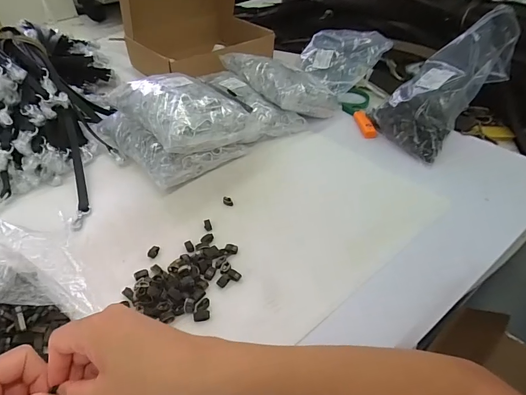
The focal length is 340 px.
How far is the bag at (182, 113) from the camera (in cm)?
62.2
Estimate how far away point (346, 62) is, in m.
0.783
